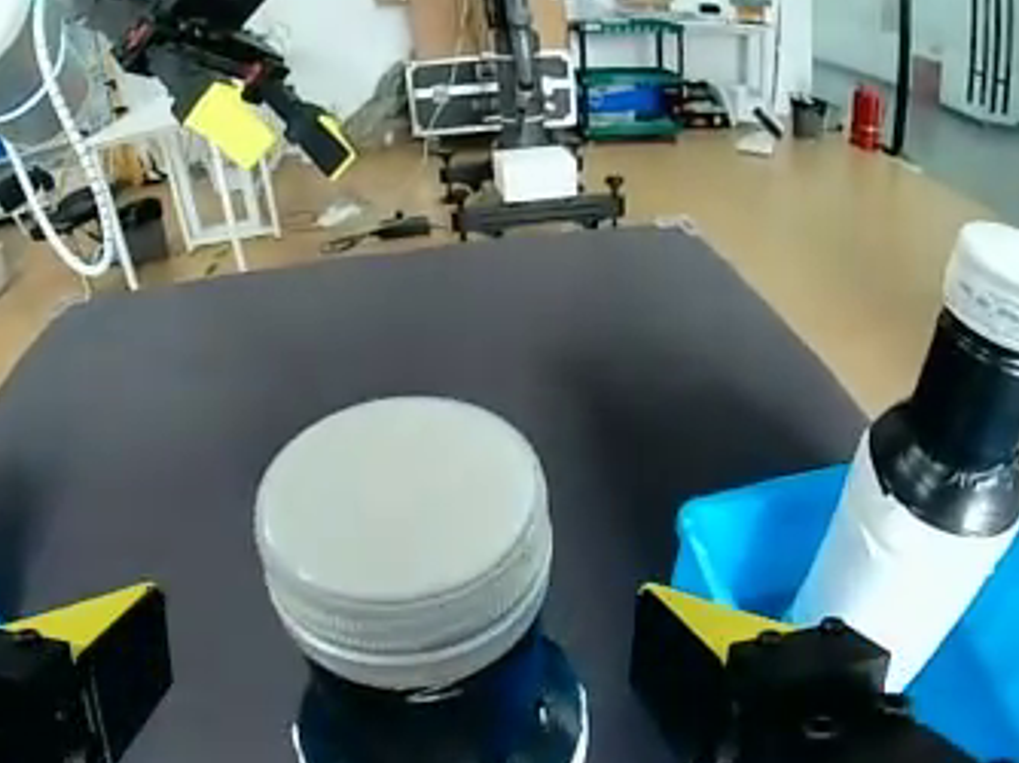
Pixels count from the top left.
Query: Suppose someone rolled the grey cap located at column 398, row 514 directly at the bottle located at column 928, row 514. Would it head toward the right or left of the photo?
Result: right
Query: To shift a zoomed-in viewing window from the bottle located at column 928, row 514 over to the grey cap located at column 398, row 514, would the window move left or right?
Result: left
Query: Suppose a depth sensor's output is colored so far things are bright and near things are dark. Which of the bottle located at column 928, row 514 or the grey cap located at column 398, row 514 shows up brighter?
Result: the bottle
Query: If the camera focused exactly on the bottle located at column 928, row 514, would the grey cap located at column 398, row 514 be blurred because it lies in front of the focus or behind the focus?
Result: in front of the focus
